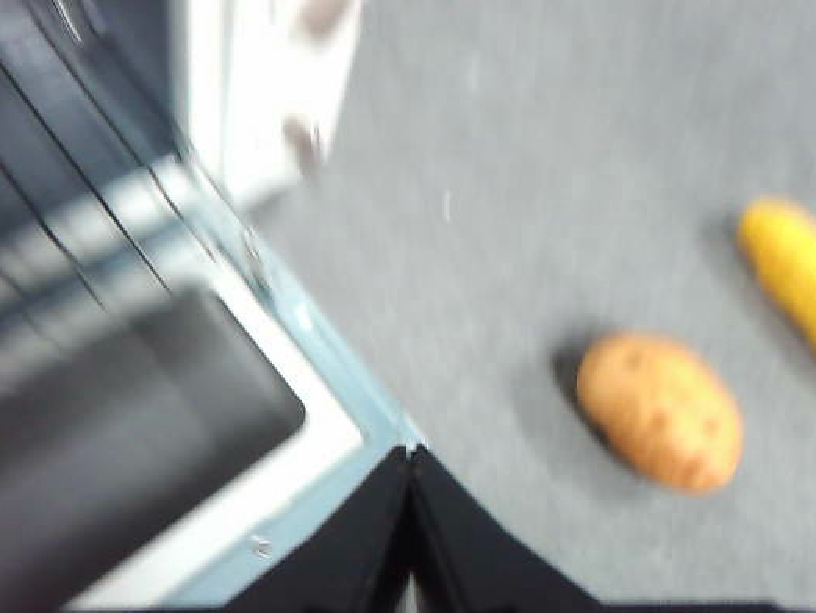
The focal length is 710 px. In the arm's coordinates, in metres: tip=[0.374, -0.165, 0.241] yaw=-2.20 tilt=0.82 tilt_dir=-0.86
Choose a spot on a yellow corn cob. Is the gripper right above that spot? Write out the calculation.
Yellow corn cob: at (808, 271)
Going straight down, the gripper lands at: (296, 596)
Gap right in the image ≈ 0.302 m
Gap up in the image ≈ 0.190 m
Image right, in the arm's axes = (cos(yaw), sin(yaw)) = (cos(-2.20), sin(-2.20)) = (-0.589, -0.808)
Image up, in the arm's axes = (-sin(yaw), cos(yaw)) = (0.808, -0.589)
Move = gap right × image right + gap up × image up = 0.302 × (-0.589, -0.808) + 0.190 × (0.808, -0.589) = (-0.024, -0.356) m
New position = tip + move = (0.374, -0.165) + (-0.024, -0.356) = (0.350, -0.521) m
Distance to move = √((-0.024)² + (-0.356)²) = 0.357 m
Lined up (within 0.02 m)? 0.357 ≥ 0.02, so no
